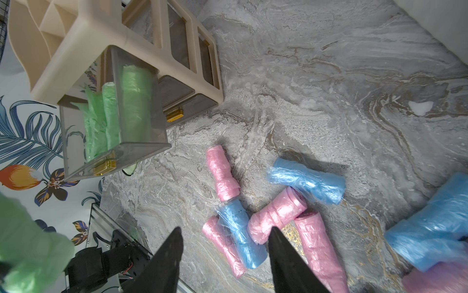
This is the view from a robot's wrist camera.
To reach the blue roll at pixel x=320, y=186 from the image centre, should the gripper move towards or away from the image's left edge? Away from
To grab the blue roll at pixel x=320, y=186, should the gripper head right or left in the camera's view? Right
